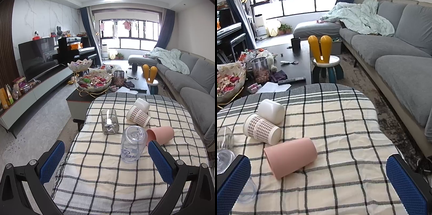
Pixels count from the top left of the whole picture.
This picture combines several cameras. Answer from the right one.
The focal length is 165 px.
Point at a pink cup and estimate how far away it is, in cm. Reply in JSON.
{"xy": [290, 156], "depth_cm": 32.5}
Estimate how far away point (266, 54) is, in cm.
108.1
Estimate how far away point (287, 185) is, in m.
0.328
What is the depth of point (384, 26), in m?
1.768
